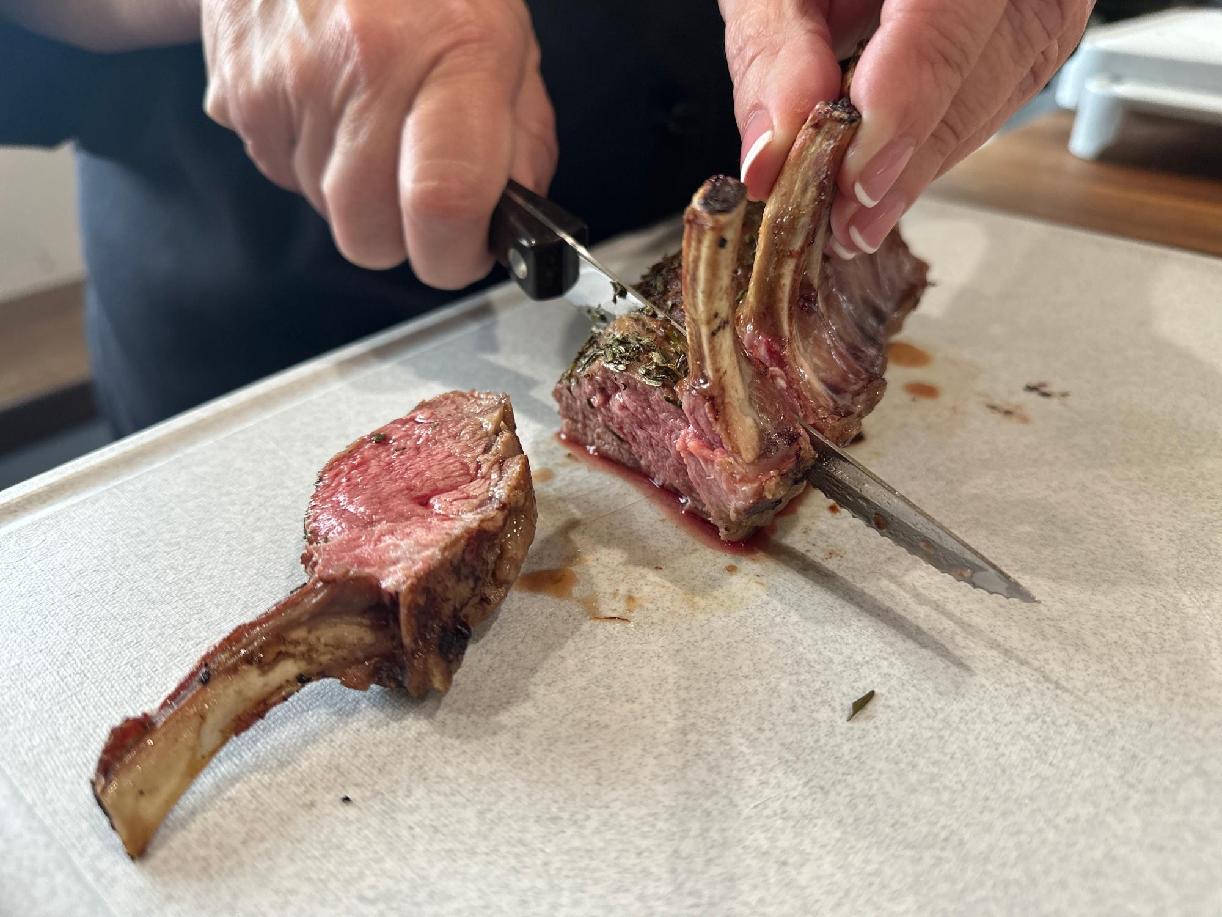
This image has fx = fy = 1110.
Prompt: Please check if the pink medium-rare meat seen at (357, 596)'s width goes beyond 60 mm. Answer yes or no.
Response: no

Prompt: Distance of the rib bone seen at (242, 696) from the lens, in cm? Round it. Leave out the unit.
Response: 21

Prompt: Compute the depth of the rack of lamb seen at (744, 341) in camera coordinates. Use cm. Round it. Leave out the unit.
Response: 26

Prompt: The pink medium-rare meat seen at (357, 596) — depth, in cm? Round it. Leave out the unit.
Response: 22

